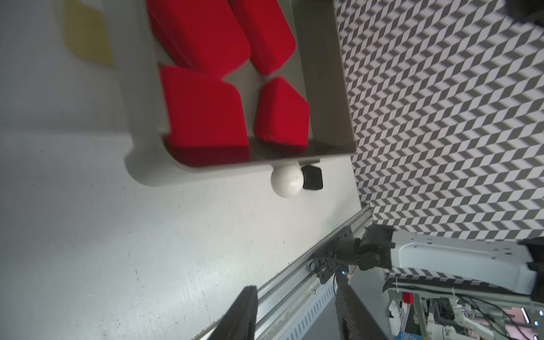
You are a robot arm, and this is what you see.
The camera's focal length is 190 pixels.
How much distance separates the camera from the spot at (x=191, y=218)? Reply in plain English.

Roughly 0.262 metres from the viewpoint.

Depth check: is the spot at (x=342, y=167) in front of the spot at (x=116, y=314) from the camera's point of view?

No

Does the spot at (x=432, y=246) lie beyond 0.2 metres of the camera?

Yes

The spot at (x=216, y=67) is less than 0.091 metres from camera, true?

No

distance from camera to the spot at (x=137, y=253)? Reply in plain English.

Looks like 0.212 metres.

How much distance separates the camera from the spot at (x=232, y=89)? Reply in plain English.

Its depth is about 0.130 metres.

